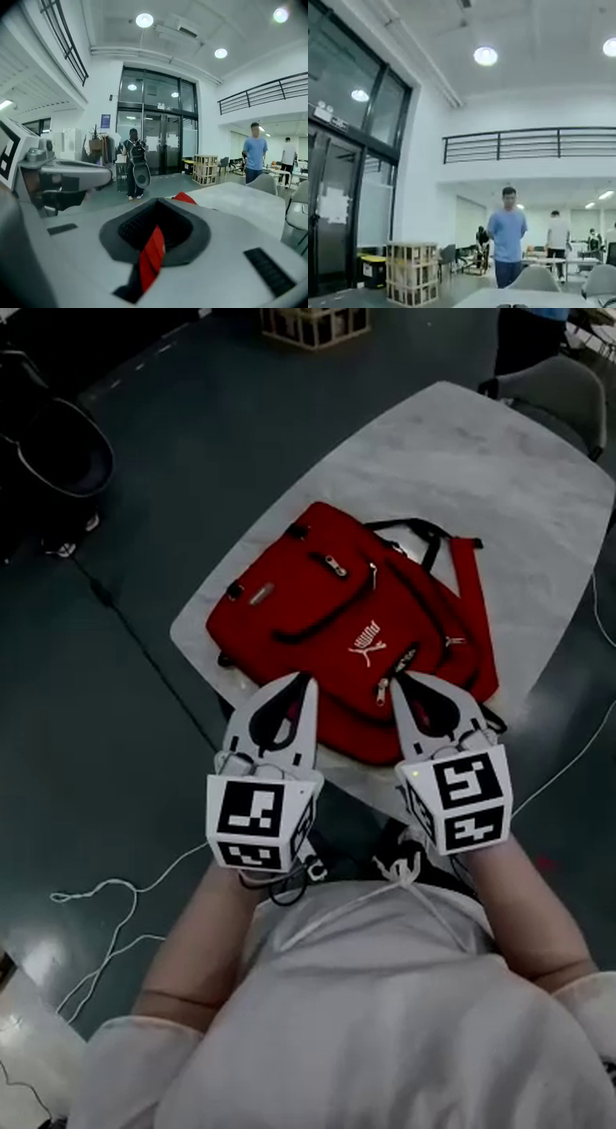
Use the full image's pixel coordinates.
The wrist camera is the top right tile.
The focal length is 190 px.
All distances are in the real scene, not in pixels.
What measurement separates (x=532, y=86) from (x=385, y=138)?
366.6cm

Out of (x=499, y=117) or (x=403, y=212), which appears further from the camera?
(x=499, y=117)

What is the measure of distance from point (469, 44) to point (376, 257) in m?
4.60

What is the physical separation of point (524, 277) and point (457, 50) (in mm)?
4650

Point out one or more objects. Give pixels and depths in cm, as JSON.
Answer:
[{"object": "wooden crate", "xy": [409, 274], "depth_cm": 225.6}]

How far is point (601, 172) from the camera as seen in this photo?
360.0 cm

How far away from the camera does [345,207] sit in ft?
9.93

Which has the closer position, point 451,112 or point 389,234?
point 389,234

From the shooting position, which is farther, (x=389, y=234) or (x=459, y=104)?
(x=459, y=104)

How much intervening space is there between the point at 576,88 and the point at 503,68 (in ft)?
6.30

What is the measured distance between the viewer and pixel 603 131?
154.70 inches

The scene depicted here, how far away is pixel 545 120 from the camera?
4.58 meters

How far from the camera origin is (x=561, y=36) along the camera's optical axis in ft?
11.85

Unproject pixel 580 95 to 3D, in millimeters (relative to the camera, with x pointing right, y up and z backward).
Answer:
(2890, 1654, -4479)

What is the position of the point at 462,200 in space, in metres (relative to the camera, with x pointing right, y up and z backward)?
(-0.008, -1.334, -5.565)

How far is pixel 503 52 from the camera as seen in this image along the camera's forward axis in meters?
4.29

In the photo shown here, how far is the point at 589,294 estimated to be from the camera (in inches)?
41.50

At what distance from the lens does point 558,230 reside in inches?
143.12
